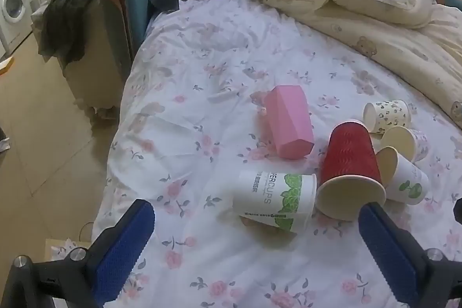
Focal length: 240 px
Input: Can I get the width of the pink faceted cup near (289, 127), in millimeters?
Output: ~61 millimeters
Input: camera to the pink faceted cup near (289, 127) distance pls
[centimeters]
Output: ~32.0 centimeters
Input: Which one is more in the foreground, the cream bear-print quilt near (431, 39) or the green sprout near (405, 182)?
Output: the green sprout
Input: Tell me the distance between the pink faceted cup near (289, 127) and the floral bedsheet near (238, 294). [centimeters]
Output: ~21.5 centimeters
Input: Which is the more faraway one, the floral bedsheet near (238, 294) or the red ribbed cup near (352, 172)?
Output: the red ribbed cup
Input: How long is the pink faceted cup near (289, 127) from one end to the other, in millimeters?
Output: ~112 millimeters
